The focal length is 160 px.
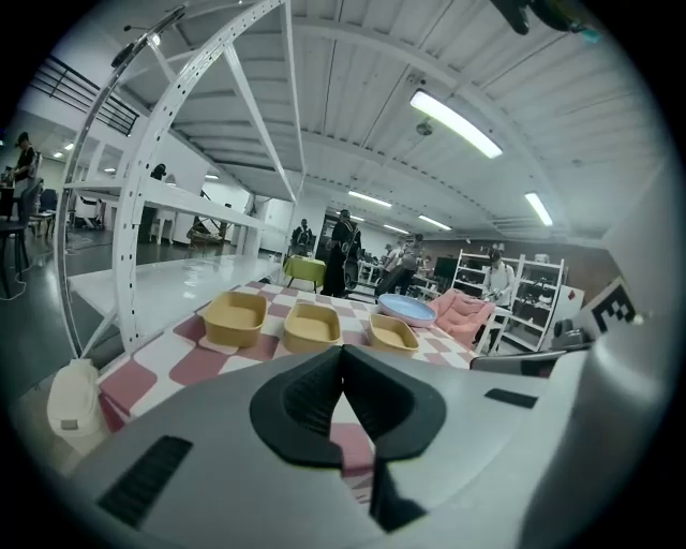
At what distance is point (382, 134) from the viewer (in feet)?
6.84

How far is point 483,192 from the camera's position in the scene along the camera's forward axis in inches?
99.87

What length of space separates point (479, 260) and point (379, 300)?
16.836 feet

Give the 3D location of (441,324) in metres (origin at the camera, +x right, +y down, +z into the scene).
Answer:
(1.130, 0.620, 1.602)

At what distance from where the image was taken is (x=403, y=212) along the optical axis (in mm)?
4893

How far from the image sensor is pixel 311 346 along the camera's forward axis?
28.1 cm

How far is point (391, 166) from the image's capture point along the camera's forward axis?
267.9 cm

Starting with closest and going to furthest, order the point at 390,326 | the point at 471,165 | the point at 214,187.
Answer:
the point at 390,326 → the point at 471,165 → the point at 214,187

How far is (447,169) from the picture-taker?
2398 mm

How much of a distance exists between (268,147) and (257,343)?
36.00 inches

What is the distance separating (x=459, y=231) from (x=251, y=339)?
6.15m

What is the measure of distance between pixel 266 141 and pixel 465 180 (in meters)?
3.53

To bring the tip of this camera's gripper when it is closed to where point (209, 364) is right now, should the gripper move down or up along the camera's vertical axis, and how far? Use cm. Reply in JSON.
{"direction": "down", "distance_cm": 9.0}

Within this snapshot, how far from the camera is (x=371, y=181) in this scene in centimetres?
385.4

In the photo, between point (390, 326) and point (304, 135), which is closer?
point (390, 326)

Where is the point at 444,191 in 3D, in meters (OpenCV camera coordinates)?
(2.226, -1.684, 2.935)

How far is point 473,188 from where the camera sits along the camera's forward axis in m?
2.58

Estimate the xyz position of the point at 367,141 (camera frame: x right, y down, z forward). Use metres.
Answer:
(0.455, -2.226, 2.346)

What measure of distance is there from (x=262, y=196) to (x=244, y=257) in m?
0.84

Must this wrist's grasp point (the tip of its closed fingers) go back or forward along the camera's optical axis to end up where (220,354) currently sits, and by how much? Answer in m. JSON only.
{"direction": "forward", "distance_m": 0.102}

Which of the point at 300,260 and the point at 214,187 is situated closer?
the point at 300,260

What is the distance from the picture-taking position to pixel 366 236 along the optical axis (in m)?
5.10

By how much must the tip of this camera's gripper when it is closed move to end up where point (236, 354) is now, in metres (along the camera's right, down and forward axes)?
(-0.185, 0.091, 0.118)

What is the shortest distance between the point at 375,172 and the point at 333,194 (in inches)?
76.11

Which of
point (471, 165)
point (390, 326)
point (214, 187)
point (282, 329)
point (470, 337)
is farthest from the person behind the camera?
point (214, 187)

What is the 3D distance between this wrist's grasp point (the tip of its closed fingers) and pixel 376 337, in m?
0.26

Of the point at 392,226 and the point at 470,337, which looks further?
the point at 392,226
